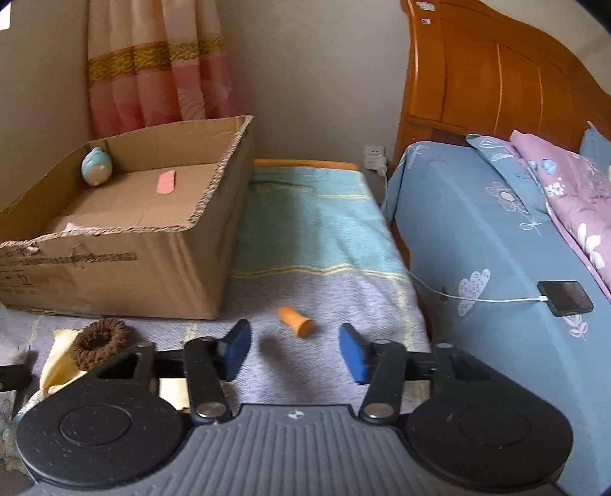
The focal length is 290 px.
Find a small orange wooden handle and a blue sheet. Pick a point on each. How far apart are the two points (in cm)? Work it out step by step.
Small orange wooden handle: pixel (302, 326), depth ≈ 16.9 cm
Blue sheet: pixel (463, 223), depth ≈ 56.7 cm
Gap in the image plane ≈ 39.9 cm
Depth gap = 56.7 - 16.9 = 39.8 cm
Total distance = sqrt(gap in the image plane^2 + depth gap^2) = sqrt(39.9^2 + 39.8^2) = 56.4 cm
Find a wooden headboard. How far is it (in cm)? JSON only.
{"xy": [484, 73], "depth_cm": 67.0}
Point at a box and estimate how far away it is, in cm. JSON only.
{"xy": [117, 247], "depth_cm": 13.3}
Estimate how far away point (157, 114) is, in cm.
55.5
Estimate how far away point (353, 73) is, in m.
0.85
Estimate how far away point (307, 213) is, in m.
0.28
